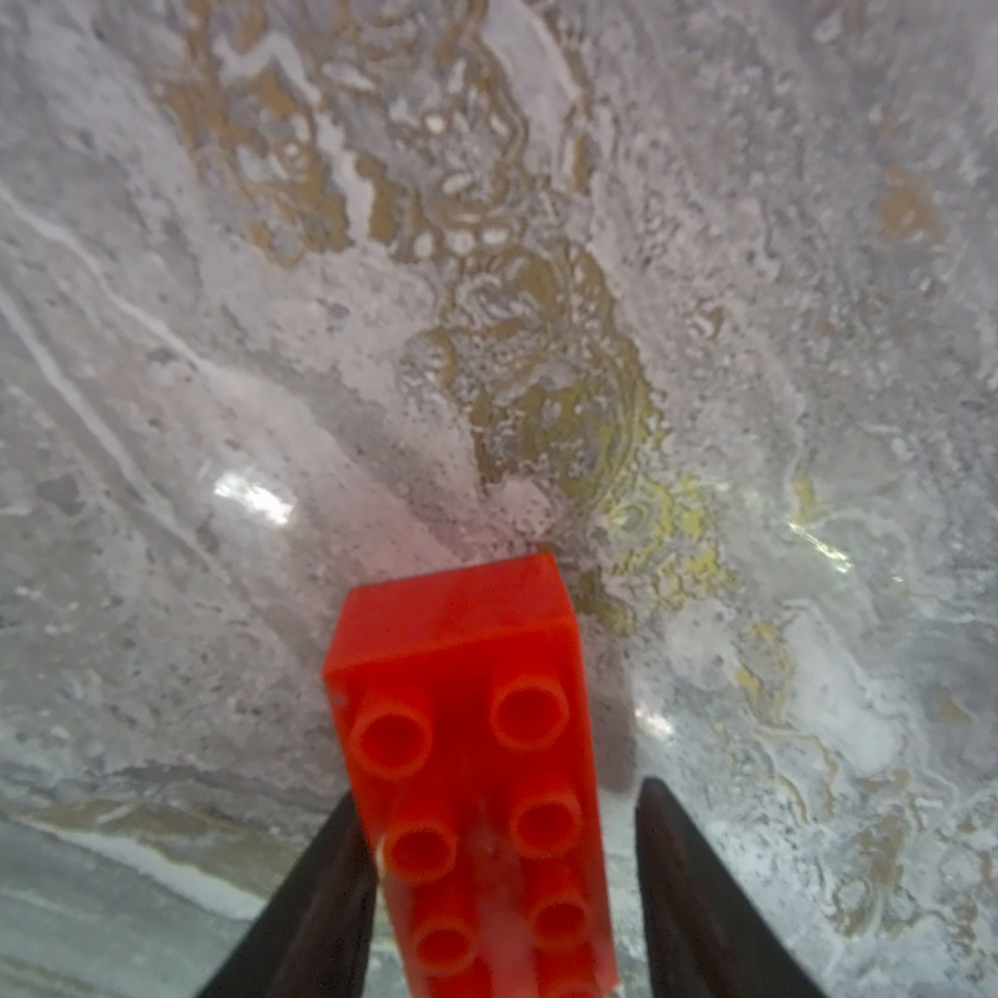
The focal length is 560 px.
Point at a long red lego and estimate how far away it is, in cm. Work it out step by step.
Location: (452, 674)
Edge pixels: (357, 804), (594, 772)
Span in pixels = √((594 - 357)² + (804 - 772)²) = 239 px
True span ≈ 3.0 cm
Distance from the camera = focal length × true span / span in pixels = 560 × 3.0 / 239 = 7.0 cm
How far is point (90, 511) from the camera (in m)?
0.078
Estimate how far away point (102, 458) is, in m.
0.076
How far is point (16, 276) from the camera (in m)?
0.069
